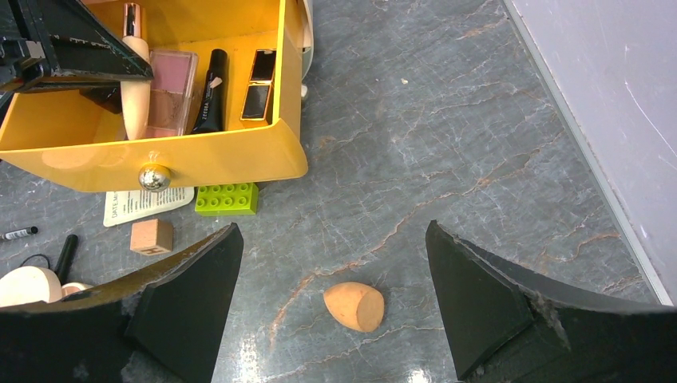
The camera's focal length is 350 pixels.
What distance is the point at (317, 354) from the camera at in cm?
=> around 31.6 centimeters
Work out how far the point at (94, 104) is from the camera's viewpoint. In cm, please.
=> around 33.0 centimeters
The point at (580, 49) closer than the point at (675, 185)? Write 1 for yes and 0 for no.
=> 0
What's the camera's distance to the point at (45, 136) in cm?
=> around 28.2 centimeters
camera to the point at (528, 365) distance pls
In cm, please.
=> around 7.1 centimeters
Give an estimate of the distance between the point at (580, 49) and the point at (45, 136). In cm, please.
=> around 53.9 centimeters
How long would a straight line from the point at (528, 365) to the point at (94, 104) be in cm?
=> around 39.6 centimeters
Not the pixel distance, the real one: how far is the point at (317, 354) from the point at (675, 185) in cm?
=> around 35.7 centimeters
